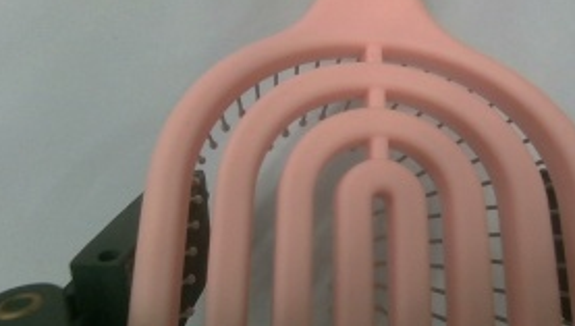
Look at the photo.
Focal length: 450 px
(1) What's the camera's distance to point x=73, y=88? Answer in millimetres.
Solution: 140 millimetres.
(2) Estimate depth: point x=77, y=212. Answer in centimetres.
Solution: 13.3 centimetres.
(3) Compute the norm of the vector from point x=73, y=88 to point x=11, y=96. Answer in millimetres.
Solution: 18 millimetres.
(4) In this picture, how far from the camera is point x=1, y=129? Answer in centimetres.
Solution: 13.9 centimetres.
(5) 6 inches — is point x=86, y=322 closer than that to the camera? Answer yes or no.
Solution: Yes.
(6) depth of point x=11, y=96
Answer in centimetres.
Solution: 14.1 centimetres.
